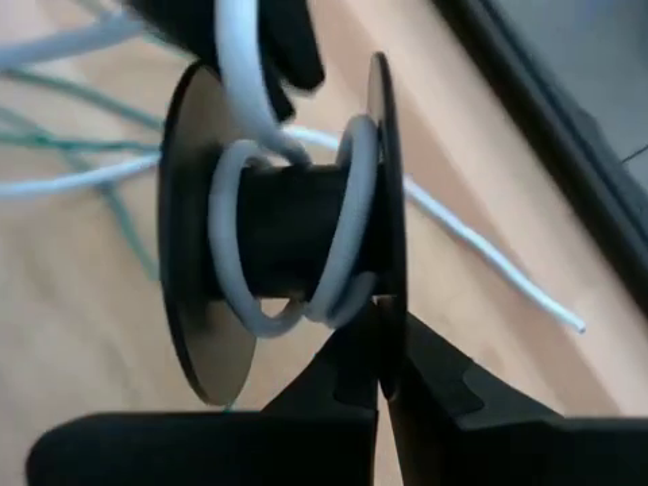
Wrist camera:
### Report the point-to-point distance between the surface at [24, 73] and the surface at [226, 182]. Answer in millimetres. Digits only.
136

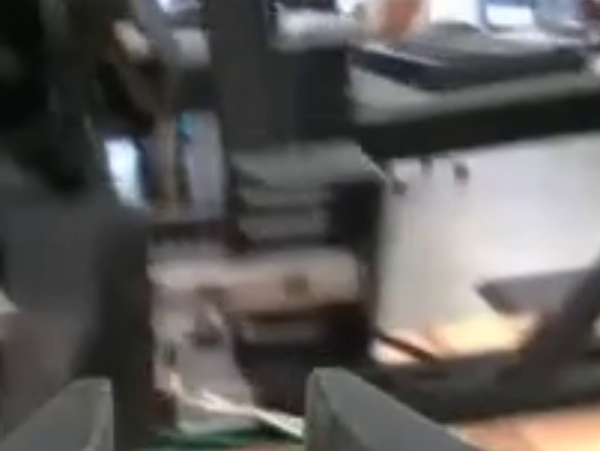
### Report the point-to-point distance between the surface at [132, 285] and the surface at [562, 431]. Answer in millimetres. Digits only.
476

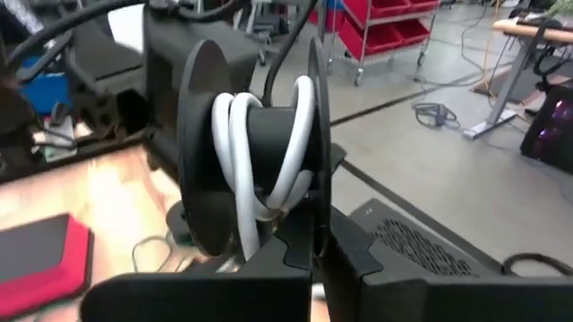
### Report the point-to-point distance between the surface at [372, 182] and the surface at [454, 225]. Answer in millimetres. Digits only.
475

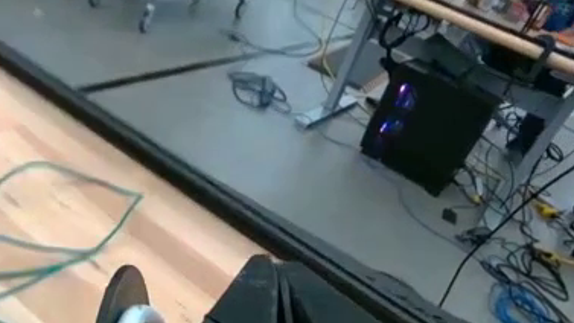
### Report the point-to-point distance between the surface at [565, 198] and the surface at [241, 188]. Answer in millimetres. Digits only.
1931

